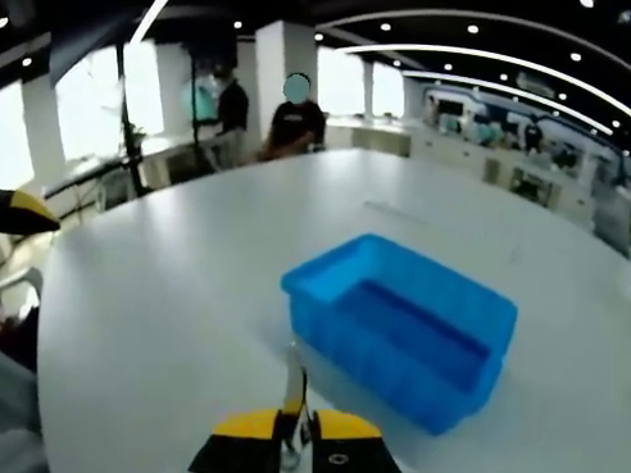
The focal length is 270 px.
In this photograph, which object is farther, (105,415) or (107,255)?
(107,255)

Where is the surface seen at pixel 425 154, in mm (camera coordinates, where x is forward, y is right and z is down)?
(2358, 1049, -807)

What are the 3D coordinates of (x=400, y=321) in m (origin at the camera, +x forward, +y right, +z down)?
(0.235, 0.081, 0.077)

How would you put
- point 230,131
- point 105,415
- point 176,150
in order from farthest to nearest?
point 230,131, point 176,150, point 105,415

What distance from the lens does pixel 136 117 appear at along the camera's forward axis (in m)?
2.974

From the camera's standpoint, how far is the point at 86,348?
0.580ft

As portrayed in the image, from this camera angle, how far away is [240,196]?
54.6 cm

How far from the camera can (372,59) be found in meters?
4.610

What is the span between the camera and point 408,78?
494.9 centimetres

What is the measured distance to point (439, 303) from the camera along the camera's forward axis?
0.231 m

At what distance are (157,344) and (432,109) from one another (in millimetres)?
5067

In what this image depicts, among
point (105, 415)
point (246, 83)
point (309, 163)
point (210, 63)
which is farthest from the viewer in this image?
point (246, 83)

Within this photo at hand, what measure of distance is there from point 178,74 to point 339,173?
13.008 feet

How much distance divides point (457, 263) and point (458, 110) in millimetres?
4672

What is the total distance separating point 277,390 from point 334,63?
5184 millimetres

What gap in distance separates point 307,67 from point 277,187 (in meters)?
3.442

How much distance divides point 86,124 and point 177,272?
3.335 metres

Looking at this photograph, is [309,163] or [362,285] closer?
[362,285]

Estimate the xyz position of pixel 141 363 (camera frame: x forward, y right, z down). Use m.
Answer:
(0.176, -0.148, 0.104)

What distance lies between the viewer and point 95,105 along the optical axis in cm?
207.1

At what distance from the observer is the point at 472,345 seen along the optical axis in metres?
0.203

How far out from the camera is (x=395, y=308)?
0.250 metres
